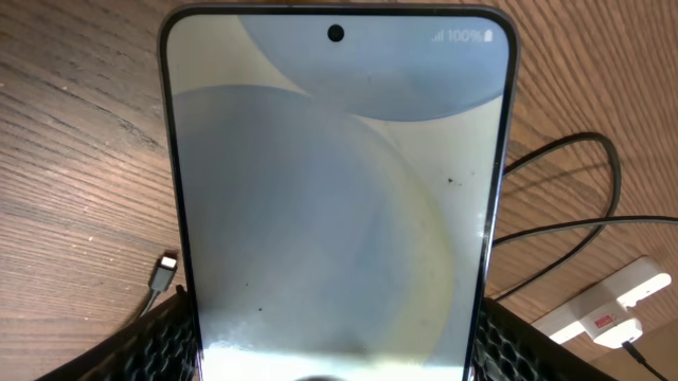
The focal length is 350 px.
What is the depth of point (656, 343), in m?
0.645
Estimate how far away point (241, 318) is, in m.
0.088
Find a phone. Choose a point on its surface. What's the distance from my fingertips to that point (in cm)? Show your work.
Where the fingertips would meet: pixel (336, 312), depth ≈ 9.5 cm
Phone: pixel (335, 201), depth ≈ 7.7 cm
Forward = object depth - fingertip depth = 7.7 - 9.5 = -1.8 cm
Right of the fingertips ≈ 0.0 cm
Down from the fingertips ≈ -3.1 cm
Distance = √(forward² + right² + down²) = √((-1.8)² + 0.0² + (-3.1)²) = 3.6 cm
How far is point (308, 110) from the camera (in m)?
0.071
